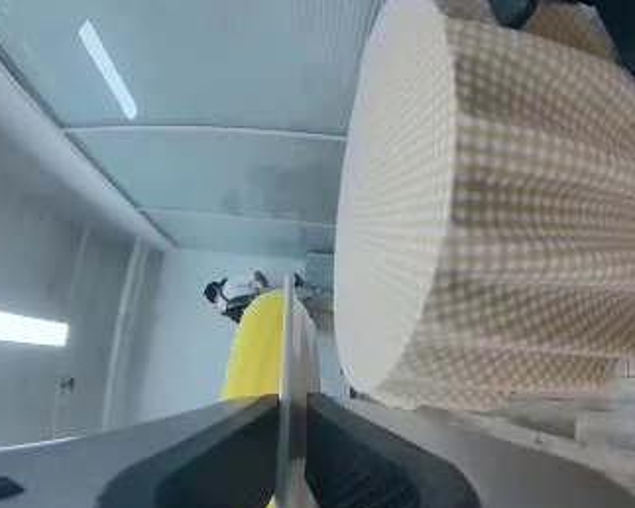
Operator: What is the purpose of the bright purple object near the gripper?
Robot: The bright object is yellow, not purple.
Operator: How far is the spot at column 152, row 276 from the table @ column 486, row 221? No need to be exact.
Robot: 383 cm
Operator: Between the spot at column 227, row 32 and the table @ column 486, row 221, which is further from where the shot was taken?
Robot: the spot at column 227, row 32
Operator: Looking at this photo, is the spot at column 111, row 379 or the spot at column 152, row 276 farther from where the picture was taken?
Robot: the spot at column 152, row 276
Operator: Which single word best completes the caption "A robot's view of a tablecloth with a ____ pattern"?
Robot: Checkered
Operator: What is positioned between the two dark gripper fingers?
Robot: A thin, pale, flat-looking object
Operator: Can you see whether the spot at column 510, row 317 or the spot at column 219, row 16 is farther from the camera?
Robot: the spot at column 219, row 16
